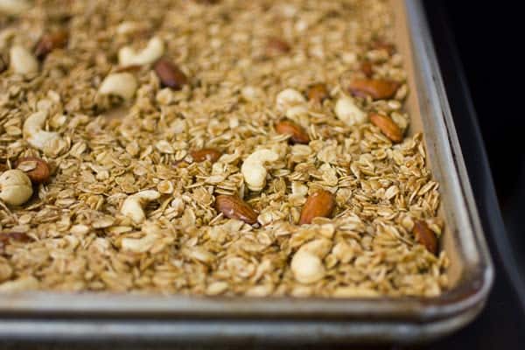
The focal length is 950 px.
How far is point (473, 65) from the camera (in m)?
0.526
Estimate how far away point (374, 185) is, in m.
0.396
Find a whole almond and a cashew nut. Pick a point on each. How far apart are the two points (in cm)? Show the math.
Whole almond: pixel (373, 87), depth ≈ 44.4 cm
Cashew nut: pixel (143, 54), depth ≈ 47.1 cm
Gap across the image ≈ 11.2 cm
Depth gap = 47.1 - 44.4 = 2.7 cm
Straight-line distance = √(gap across the image² + depth gap²) = √(11.2² + 2.7²) = 11.5 cm
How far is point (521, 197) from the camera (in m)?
0.523
